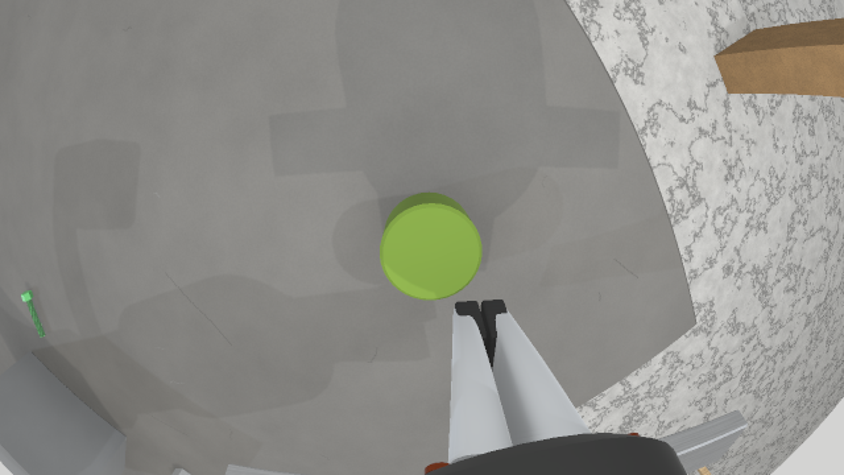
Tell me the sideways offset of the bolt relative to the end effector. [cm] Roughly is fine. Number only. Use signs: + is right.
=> -26
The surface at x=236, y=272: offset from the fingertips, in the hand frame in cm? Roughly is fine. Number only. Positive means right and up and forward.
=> (-9, 0, 2)
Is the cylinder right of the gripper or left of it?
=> left
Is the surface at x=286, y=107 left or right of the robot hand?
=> left
